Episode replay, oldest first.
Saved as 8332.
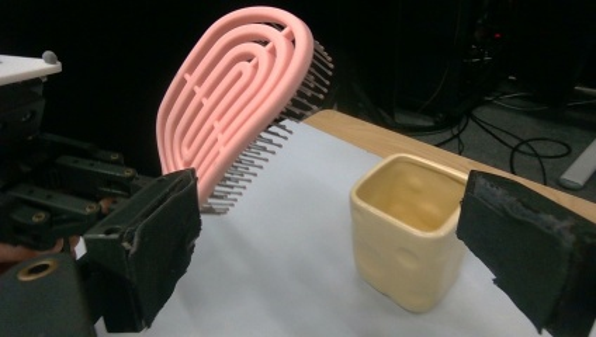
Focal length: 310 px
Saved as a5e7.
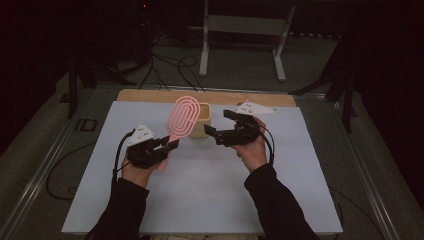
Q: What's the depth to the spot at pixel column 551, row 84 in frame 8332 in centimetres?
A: 136.9 centimetres.
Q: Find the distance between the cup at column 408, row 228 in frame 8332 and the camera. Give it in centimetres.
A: 21.5 centimetres.
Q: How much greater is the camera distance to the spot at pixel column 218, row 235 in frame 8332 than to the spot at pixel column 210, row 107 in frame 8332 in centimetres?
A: 24.1 centimetres.
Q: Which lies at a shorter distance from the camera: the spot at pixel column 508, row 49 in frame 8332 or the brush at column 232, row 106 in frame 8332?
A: The brush at column 232, row 106 in frame 8332.
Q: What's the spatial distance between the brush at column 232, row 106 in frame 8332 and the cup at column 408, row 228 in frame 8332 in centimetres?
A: 15.0 centimetres.
